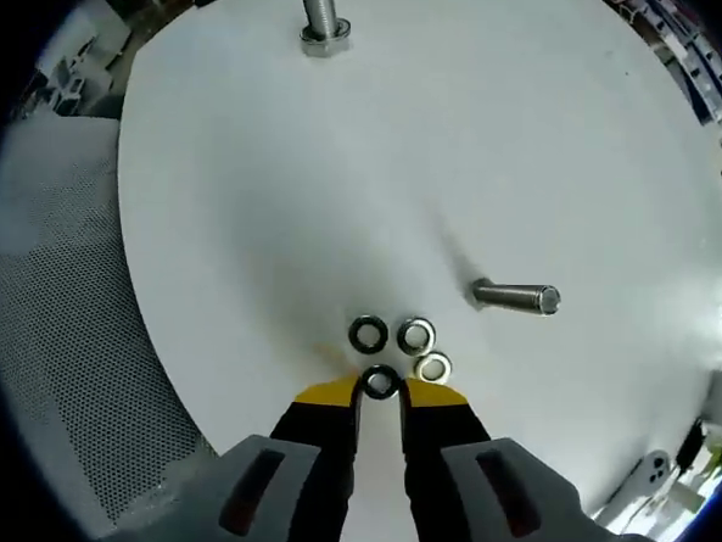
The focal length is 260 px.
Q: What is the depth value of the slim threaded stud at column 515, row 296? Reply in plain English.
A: Roughly 0.079 m.
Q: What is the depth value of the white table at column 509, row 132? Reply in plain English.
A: Roughly 0.123 m.
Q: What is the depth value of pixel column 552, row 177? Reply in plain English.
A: Roughly 0.120 m.
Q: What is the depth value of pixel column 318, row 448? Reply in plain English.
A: Roughly 0.059 m.
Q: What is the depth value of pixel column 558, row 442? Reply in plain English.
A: Roughly 0.111 m.
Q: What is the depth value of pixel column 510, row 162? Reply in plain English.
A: Roughly 0.122 m.
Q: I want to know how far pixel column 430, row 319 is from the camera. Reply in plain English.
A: Looks like 0.122 m.
